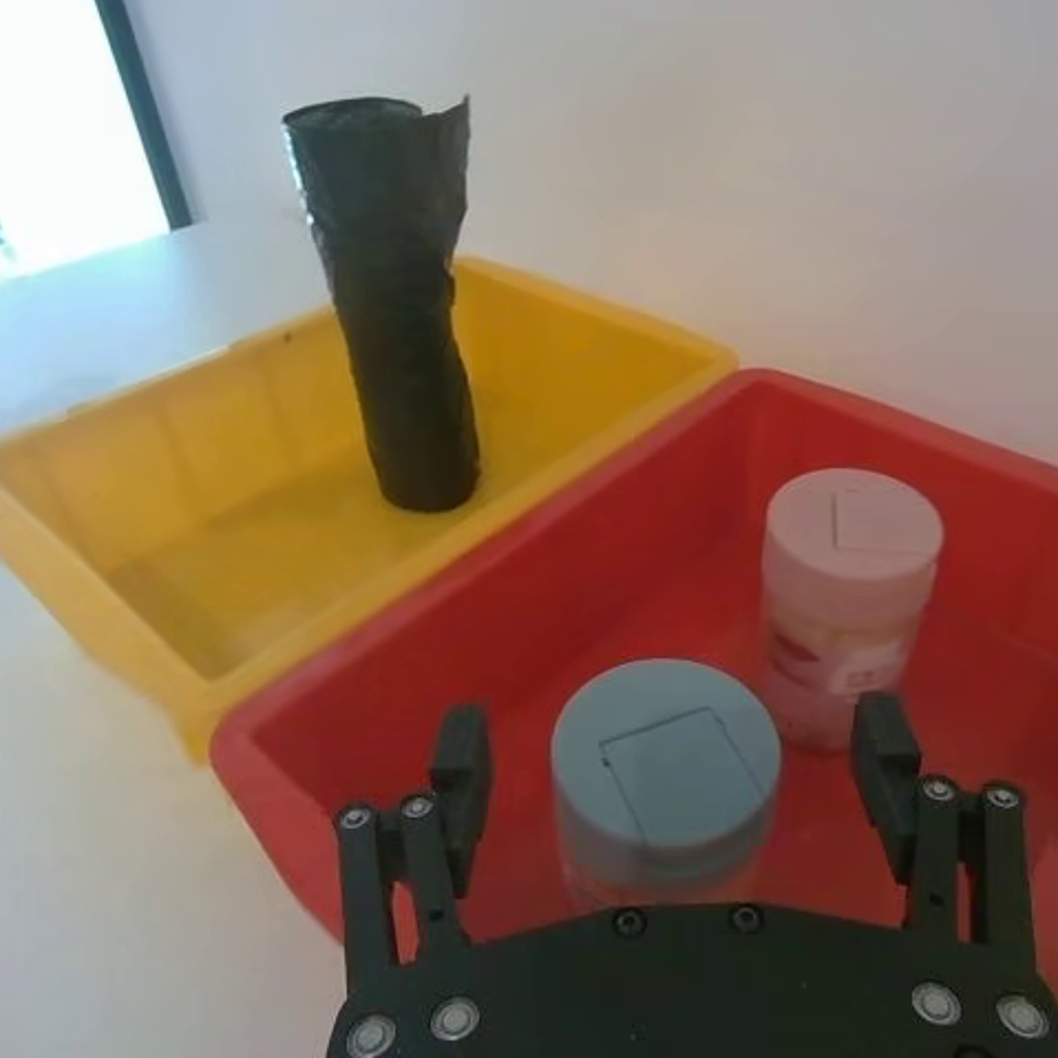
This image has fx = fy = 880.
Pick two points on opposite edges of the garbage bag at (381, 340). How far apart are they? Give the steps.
Physical size ≈ 16.0 cm
Endpoints: (375, 98), (386, 497)
Size in the image = √((386 − 375)² + (497 − 98)²) = 399 px
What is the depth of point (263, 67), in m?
0.583
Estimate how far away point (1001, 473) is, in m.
0.292
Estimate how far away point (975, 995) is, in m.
0.099
